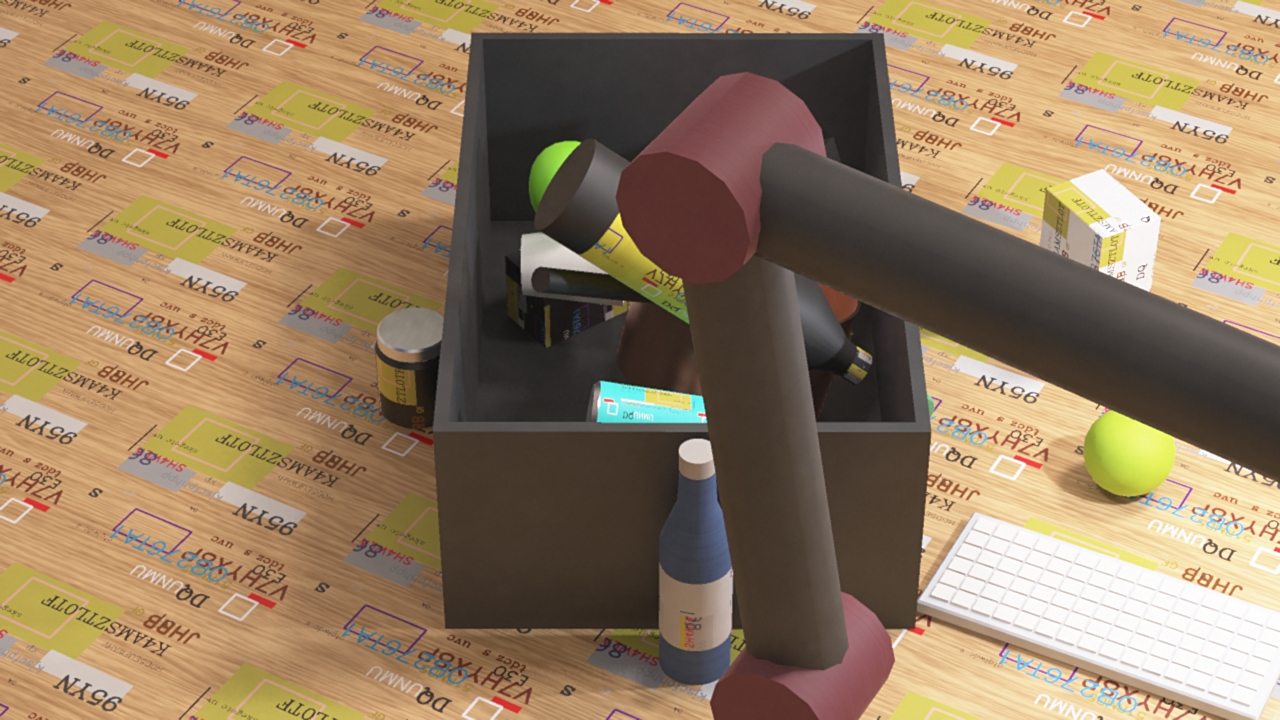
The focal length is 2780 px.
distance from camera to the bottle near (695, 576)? 2.23 m.
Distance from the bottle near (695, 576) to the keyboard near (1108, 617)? 0.37 m.
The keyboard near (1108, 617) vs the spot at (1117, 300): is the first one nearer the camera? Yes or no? No.
